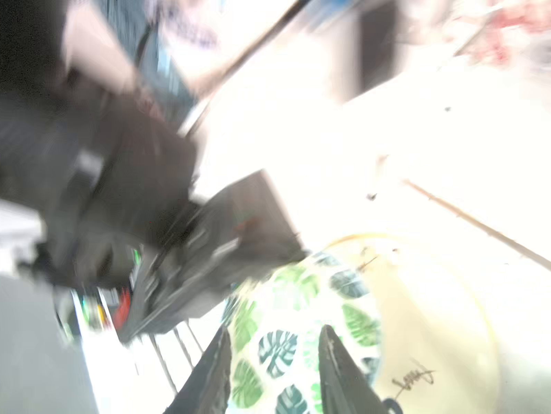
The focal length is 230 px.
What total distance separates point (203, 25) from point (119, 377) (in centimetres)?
65.4

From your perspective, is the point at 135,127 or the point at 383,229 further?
the point at 383,229

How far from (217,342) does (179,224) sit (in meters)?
0.045

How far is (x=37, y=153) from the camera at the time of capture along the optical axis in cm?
7.0

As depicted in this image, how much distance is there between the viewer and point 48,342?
358 mm

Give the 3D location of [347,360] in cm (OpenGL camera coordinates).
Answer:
(2.3, -4.6, -7.4)

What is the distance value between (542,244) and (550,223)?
33mm

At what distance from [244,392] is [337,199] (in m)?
0.275

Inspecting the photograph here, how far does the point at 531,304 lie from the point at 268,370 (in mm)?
308

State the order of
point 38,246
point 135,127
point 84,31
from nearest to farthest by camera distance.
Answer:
point 135,127 → point 38,246 → point 84,31

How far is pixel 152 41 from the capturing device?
495mm

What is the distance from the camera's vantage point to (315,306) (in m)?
0.200

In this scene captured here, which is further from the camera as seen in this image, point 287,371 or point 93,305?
point 93,305

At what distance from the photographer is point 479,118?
1.305 feet

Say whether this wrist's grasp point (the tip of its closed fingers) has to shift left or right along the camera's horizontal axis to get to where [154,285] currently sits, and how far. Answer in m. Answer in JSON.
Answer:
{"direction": "left", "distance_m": 0.050}

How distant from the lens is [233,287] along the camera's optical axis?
8.9cm

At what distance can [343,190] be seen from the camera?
15.19 inches

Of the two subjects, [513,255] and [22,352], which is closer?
[513,255]

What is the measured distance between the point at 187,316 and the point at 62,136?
73mm

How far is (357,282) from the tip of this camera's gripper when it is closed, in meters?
0.107

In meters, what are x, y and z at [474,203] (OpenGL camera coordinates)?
(0.284, 0.005, -0.331)

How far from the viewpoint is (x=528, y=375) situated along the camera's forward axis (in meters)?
0.239

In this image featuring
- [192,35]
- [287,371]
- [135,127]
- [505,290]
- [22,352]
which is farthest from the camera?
[192,35]

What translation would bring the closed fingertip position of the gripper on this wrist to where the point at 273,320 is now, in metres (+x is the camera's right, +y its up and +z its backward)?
(0.000, -0.045, -0.113)

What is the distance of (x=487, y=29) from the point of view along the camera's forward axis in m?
0.459

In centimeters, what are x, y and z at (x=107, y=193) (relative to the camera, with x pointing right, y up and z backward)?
(-5.9, 0.4, -8.2)

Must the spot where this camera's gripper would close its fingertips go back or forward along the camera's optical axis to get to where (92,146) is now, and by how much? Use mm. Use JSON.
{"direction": "back", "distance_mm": 19}
